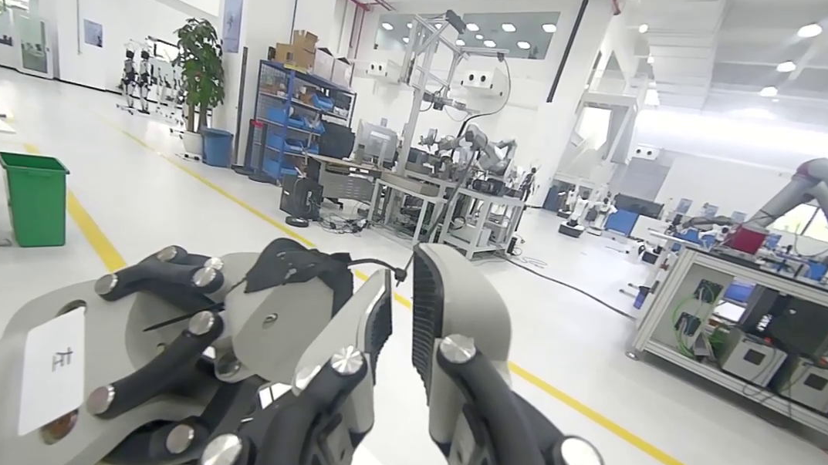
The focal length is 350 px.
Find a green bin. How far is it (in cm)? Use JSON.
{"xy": [35, 199], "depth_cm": 183.3}
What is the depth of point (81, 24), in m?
5.739
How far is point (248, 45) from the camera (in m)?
4.104
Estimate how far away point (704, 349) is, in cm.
247.9
